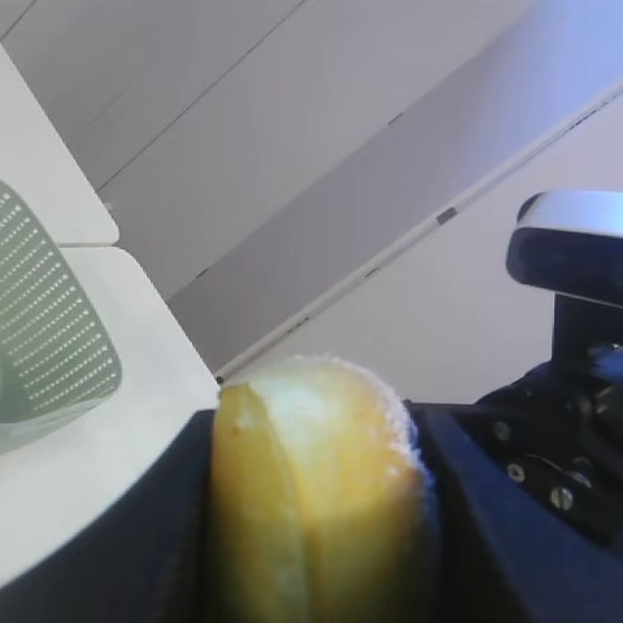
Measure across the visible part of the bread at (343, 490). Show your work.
Physical span ≈ 3.2 cm
Opposite edges: (212, 490), (430, 490)
Span in the image = 430 - 212 = 218 px
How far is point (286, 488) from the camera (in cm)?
8.3
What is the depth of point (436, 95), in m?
1.527
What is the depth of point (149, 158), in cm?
175.1
